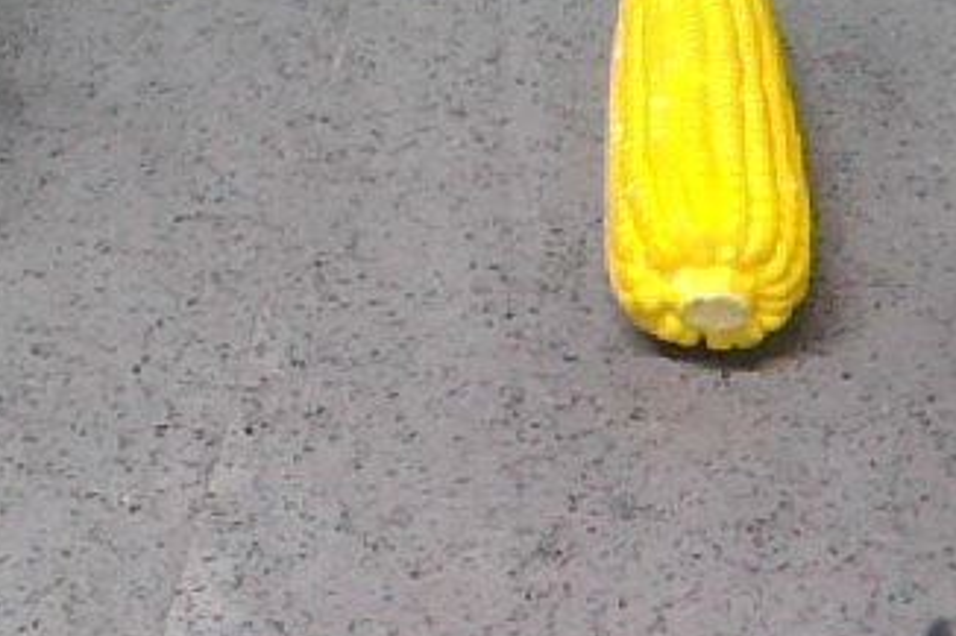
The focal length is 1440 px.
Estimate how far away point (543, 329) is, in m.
0.384
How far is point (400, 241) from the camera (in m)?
0.408
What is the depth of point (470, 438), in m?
0.361
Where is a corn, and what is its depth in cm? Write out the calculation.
Position in the image: (711, 206)
Edge pixels: (611, 123), (796, 123)
Apparent size = 796 - 611 = 185 px
True size ≈ 4.8 cm
Depth = focal length × true size / apparent size = 1440 × 4.8 / 185 = 37.4 cm
